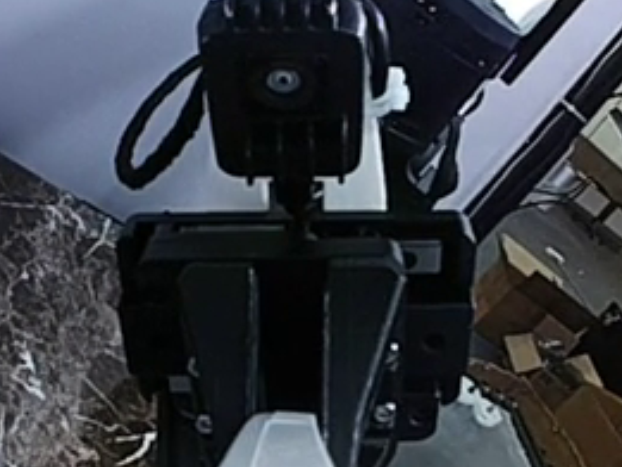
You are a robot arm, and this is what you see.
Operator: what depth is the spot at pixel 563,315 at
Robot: about 378.4 cm
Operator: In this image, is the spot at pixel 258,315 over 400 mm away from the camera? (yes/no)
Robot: no
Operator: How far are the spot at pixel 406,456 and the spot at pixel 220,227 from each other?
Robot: about 62.6 cm
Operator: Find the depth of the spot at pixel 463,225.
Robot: about 23.6 cm
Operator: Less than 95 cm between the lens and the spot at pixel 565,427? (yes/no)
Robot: no
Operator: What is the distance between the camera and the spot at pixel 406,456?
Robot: about 80.6 cm
